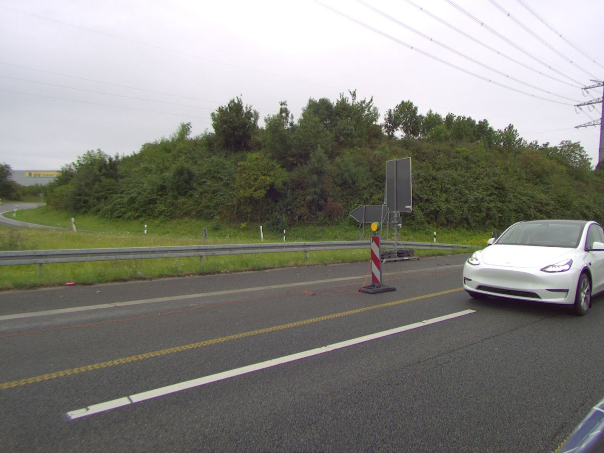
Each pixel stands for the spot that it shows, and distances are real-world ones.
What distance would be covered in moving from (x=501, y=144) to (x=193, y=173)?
5153cm

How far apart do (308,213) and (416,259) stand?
65.3 ft

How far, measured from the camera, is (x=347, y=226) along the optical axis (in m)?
33.6

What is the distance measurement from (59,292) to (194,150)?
1609 inches

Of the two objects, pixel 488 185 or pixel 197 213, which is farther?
pixel 488 185

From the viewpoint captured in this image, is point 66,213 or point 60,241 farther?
point 66,213

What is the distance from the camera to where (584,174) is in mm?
68488

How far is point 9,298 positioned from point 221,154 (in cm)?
4024

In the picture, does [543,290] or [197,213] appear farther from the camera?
[197,213]

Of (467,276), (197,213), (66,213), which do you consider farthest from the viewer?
(66,213)

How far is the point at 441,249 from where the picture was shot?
705 inches

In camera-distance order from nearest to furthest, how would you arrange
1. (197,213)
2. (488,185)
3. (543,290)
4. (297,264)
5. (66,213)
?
(543,290), (297,264), (197,213), (488,185), (66,213)

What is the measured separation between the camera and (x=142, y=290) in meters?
8.01

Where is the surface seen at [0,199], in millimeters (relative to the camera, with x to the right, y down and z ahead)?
(-54079, -4652, 67435)

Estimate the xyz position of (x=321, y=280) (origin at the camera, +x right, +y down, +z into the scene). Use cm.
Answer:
(49, 130, 944)

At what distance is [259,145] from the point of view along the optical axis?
43927 millimetres

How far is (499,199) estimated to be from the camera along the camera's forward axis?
39161 millimetres

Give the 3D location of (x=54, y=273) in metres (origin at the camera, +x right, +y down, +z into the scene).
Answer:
(-5.96, 1.08, 9.05)

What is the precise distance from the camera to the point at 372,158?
3929 cm

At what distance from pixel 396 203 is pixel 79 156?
51.2m

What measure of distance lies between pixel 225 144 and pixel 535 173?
45014 millimetres

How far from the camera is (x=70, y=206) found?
44.8 meters

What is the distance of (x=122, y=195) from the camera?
40.4m
